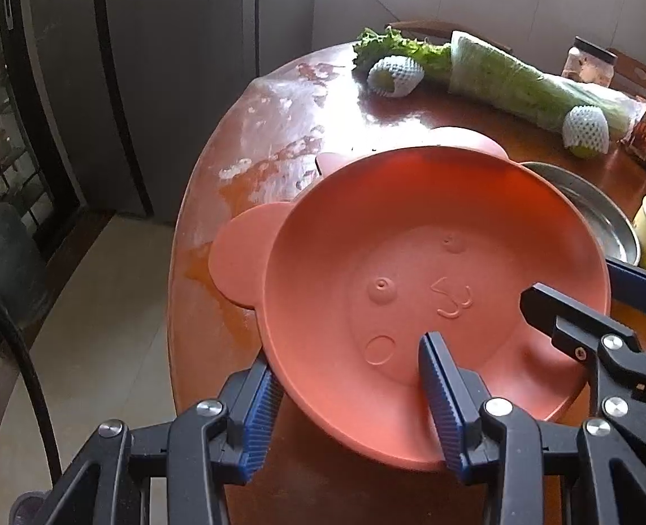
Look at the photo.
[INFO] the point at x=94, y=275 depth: 110 centimetres
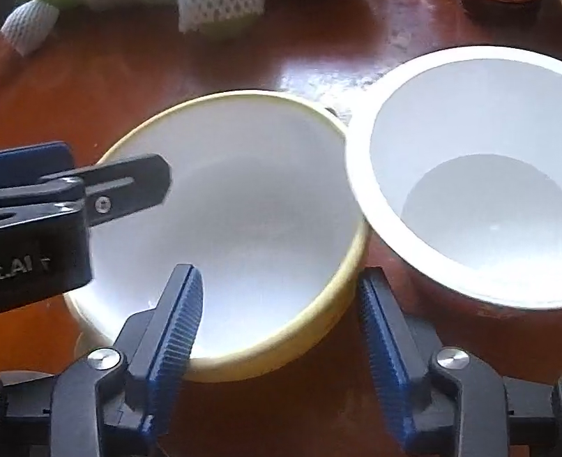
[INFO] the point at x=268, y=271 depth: 17 centimetres
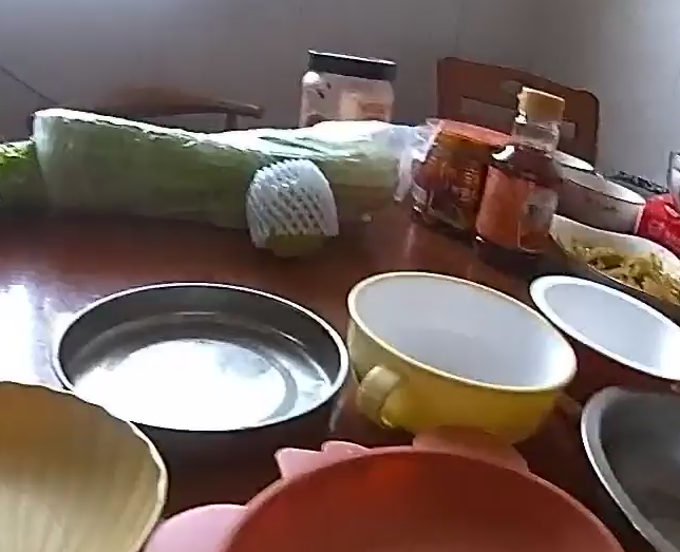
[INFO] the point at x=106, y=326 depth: 35 centimetres
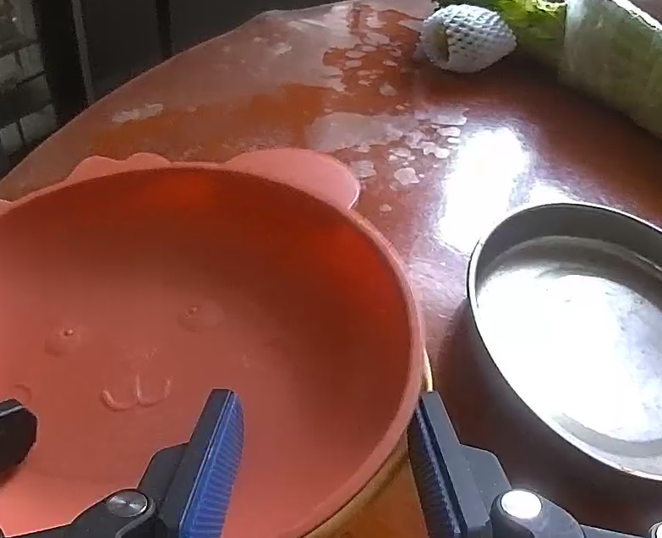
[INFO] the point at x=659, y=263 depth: 21 centimetres
